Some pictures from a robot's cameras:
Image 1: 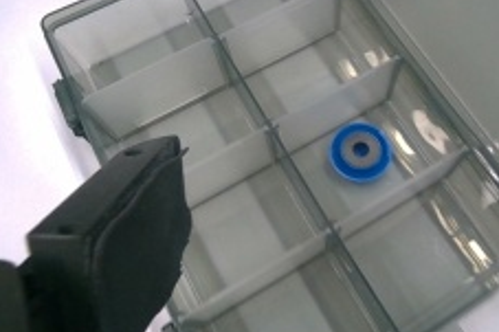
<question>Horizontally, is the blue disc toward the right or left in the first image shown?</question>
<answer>right</answer>
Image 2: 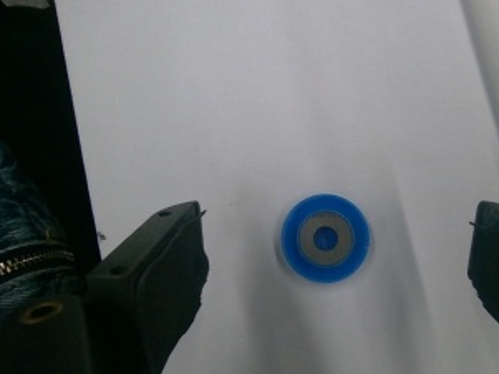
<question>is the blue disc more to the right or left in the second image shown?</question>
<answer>right</answer>
